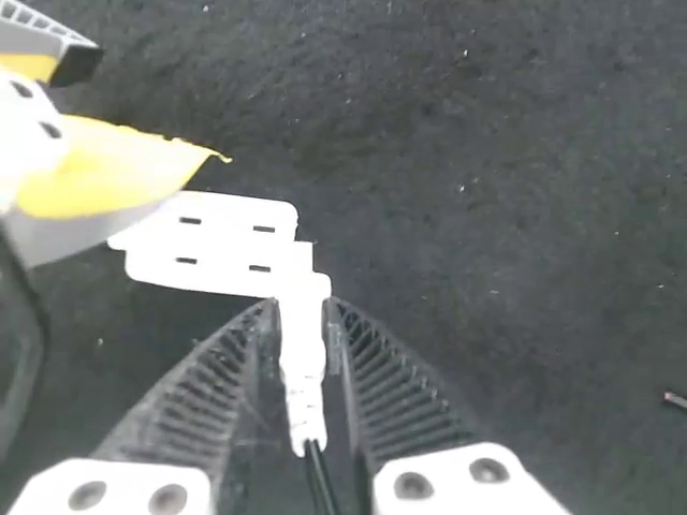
closer: the white outlet block at pixel [214, 251] or the white two-prong plug at pixel [303, 361]: the white two-prong plug
the spot at pixel [402, 235] distance from viewpoint: 0.16 metres
camera depth of the spot at pixel [514, 399]: 0.17 metres
depth reading for the spot at pixel [646, 283]: 0.17 metres
camera depth of the spot at pixel [392, 18]: 0.16 metres
viewer distance to the spot at pixel [654, 83]: 0.17 metres
